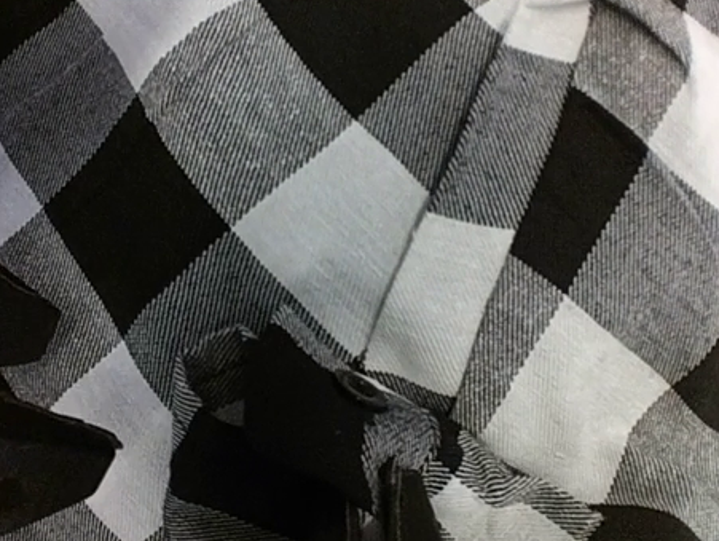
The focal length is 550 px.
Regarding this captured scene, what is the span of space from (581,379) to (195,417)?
0.270 feet

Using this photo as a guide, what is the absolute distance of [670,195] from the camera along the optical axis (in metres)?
0.107

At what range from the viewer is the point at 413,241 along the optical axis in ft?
0.380

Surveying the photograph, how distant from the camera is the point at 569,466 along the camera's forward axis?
116mm

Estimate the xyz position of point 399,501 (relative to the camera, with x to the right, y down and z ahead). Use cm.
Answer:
(0.7, 3.8, 8.4)

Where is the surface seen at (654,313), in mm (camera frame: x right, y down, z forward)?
(66, 11, 110)

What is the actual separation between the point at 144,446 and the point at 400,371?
6.3 centimetres

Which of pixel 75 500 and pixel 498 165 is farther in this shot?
pixel 498 165

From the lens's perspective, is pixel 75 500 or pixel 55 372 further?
pixel 55 372

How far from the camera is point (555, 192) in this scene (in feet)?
0.376

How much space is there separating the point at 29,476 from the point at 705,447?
142 mm

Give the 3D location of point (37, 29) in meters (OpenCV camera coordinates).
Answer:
(-0.085, -0.062, 0.117)

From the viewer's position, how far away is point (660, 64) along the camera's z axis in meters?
0.104

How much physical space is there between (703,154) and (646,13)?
34 millimetres

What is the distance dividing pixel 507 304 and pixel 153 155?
84mm

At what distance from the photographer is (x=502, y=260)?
0.382ft

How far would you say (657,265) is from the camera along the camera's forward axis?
0.358 ft

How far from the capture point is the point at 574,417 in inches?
4.50

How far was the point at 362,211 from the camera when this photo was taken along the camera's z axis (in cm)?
12.0

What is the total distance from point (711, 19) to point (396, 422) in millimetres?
115
